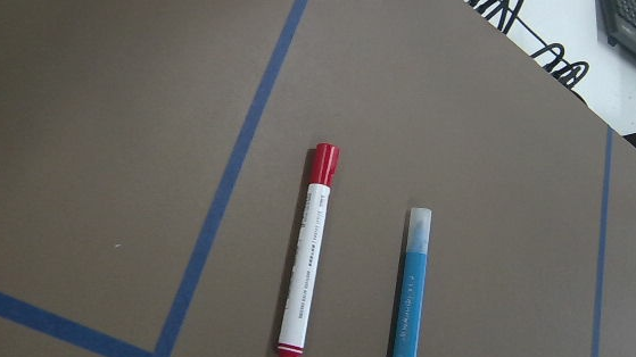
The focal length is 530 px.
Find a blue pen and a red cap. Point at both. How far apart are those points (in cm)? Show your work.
Blue pen: at (420, 223), depth ~ 40.3 cm
Red cap: at (327, 152), depth ~ 37.2 cm
Offset across the image ~ 9.2 cm
Depth offset = 40.3 - 37.2 = 3.1 cm
Straight-line distance = sqrt(offset across the image**2 + depth offset**2) = sqrt(9.2**2 + 3.1**2) = 9.7 cm
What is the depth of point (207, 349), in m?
0.305
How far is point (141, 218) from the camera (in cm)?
30.4
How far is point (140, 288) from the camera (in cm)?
29.4
